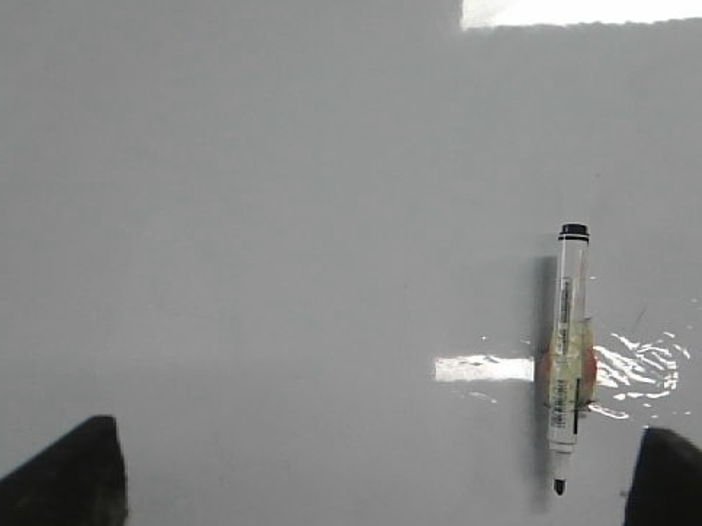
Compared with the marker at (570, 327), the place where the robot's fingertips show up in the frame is lower.
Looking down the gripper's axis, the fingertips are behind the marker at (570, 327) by 23.2 cm.
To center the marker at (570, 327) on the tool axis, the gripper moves 10.0 cm right and 8.4 cm down.
